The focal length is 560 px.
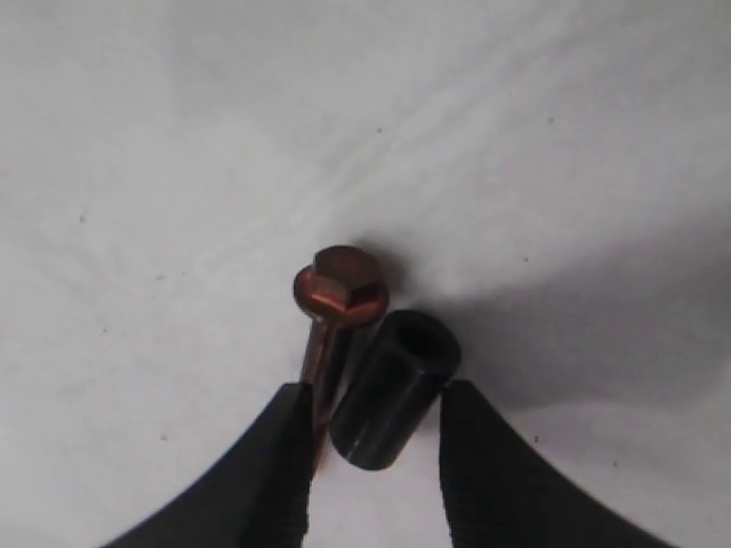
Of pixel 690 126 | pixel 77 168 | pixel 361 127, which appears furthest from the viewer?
pixel 77 168

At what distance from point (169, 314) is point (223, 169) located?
0.152 ft

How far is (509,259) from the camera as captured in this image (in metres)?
0.110

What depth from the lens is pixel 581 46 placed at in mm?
93

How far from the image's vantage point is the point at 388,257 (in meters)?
0.120

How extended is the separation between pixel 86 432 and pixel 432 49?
16.0 centimetres

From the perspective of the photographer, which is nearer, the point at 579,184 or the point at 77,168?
the point at 579,184

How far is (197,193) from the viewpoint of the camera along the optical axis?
0.133m

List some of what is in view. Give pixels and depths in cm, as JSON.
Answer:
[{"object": "black sleeve", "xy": [393, 388], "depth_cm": 11.3}, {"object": "copper bolt", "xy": [339, 299], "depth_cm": 10.9}]

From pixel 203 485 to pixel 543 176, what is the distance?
0.075 meters

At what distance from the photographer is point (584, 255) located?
0.105 metres

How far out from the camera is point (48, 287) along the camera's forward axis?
16.4 centimetres

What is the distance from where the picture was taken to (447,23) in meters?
0.100

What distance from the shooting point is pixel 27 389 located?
18.6 cm

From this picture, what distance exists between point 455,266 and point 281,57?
0.055 metres

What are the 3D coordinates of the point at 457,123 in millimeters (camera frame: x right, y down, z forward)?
(15, -24, 105)

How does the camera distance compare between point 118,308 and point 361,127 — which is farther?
point 118,308

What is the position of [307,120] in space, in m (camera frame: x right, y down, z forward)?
(-0.014, -0.027, 0.116)
